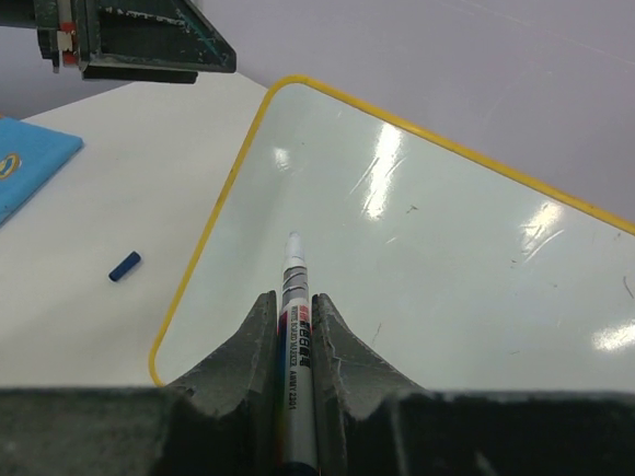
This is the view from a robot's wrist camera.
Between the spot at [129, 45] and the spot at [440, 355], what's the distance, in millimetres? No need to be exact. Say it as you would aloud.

Two hundred fifty-seven millimetres

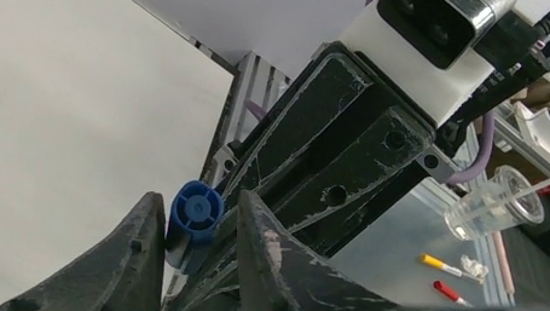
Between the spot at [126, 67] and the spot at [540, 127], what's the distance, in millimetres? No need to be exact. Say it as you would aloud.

One thousand one hundred sixty-eight millimetres

